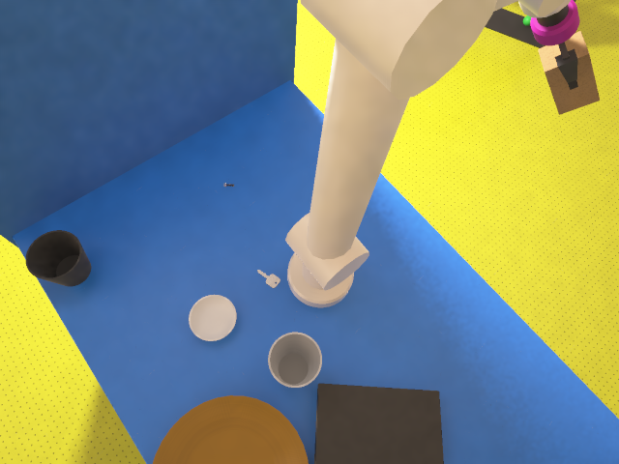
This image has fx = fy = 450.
Pixel column 108, row 423 has a depth from the camera of 137.2 centimetres.
The bowl at column 212, row 317 has a depth from the camera of 82.4 centimetres.
The cup at column 295, row 360 has a depth from the camera of 80.2 centimetres.
The box at column 559, row 84 has a depth from the camera of 81.6 centimetres.
Pixel column 477, row 374 has a depth from the camera of 81.6 centimetres.
